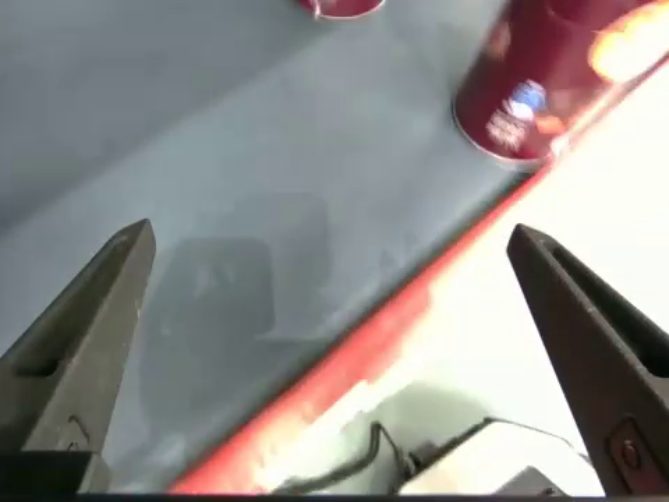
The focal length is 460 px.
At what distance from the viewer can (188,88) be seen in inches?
10.09

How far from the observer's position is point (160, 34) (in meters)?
0.272

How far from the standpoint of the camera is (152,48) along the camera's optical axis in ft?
0.875

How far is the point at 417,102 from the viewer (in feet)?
0.859

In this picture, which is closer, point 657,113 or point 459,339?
point 459,339

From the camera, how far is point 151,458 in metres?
0.176

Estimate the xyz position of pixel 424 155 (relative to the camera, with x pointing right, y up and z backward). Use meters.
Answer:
(0.048, 0.051, -0.248)

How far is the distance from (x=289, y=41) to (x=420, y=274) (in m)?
0.164

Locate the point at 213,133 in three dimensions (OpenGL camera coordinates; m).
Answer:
(-0.066, 0.064, -0.245)

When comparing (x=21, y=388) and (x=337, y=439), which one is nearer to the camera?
(x=21, y=388)

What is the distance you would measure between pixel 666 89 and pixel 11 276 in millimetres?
381

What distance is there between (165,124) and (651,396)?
9.47 inches

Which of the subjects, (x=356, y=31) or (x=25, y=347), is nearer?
(x=25, y=347)

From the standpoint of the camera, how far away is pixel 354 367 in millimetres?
207

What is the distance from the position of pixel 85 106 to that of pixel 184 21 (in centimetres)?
8.3

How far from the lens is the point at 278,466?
18.9 centimetres

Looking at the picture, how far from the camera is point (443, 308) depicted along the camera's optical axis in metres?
0.226
